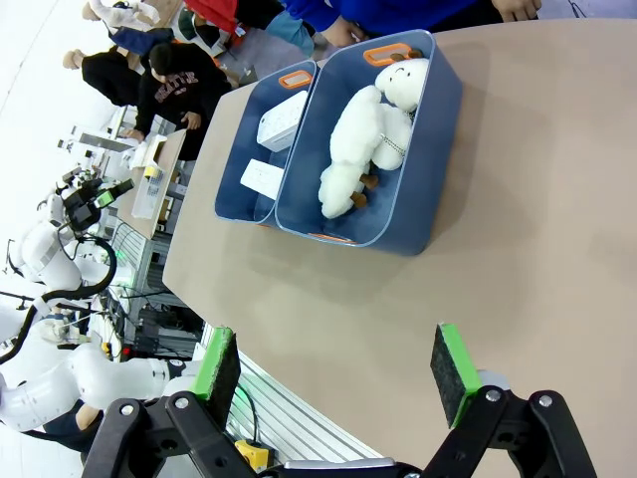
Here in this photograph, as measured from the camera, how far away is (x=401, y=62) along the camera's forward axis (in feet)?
1.42

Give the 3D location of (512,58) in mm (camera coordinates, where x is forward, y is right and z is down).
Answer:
(375, 249, -242)

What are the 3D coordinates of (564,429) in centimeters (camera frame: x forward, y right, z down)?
(7.3, 6.7, 5.0)

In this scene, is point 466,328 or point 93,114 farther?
point 93,114

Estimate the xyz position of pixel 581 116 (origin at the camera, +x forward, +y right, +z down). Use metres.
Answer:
(0.301, 0.286, -0.142)

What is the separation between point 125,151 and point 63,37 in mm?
2205

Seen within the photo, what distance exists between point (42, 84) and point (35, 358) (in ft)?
9.62

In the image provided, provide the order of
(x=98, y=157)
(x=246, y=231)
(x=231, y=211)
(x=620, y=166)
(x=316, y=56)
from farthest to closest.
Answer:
(x=98, y=157) > (x=316, y=56) > (x=246, y=231) > (x=231, y=211) > (x=620, y=166)

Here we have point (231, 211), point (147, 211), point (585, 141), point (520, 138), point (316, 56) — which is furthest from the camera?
point (316, 56)

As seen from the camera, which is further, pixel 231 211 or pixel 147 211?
pixel 147 211

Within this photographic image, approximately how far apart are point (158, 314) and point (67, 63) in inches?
100.38

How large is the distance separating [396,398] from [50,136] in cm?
427.9

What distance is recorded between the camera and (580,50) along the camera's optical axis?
11.98 inches

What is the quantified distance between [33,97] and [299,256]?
13.711 ft

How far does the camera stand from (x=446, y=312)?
38.1cm

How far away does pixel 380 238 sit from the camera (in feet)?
1.16

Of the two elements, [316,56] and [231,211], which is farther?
[316,56]

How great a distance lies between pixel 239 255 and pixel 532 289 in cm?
54.6

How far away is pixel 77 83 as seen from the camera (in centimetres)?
312.1

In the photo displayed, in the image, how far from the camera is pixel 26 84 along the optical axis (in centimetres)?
272.6

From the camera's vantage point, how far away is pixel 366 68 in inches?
19.44

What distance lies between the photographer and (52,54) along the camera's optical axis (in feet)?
9.28

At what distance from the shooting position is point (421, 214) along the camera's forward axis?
389 millimetres
